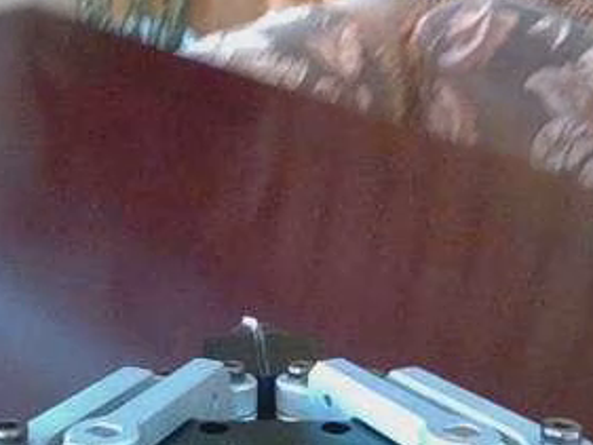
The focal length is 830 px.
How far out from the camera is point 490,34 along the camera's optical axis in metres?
1.364

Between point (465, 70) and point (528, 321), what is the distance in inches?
43.24

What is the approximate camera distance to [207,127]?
471 millimetres

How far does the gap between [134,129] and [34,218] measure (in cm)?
10.8

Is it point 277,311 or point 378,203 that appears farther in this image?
point 378,203

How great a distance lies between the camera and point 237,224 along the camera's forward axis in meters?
0.382

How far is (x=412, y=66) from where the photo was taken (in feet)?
4.747

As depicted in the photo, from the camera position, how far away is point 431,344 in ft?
1.041

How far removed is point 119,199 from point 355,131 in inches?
6.05

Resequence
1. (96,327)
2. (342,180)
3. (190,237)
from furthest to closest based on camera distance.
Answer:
1. (342,180)
2. (190,237)
3. (96,327)

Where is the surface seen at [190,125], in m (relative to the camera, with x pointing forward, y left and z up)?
(0.473, 0.061, 0.056)

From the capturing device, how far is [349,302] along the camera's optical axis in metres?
0.337

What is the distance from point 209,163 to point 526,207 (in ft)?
0.525

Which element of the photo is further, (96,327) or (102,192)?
(102,192)

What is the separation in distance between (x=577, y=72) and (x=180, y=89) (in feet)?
3.159

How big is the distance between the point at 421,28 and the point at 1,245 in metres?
1.198

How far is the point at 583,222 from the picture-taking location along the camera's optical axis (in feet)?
1.338

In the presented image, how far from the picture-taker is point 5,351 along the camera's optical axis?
294mm

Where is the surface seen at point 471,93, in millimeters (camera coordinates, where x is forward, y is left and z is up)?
(1382, -286, 214)

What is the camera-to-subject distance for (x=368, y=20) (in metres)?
1.464

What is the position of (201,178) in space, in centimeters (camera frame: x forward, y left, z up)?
(41.9, 4.9, 2.3)

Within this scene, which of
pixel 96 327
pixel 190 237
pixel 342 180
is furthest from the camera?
pixel 342 180
